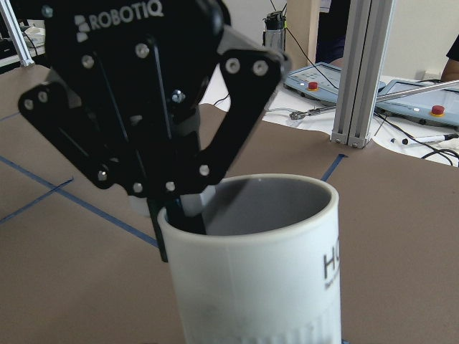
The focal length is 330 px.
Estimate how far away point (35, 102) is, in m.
0.158
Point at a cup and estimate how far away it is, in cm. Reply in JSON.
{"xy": [255, 281], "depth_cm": 14.4}
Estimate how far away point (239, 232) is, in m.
0.211
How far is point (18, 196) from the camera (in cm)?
57.6
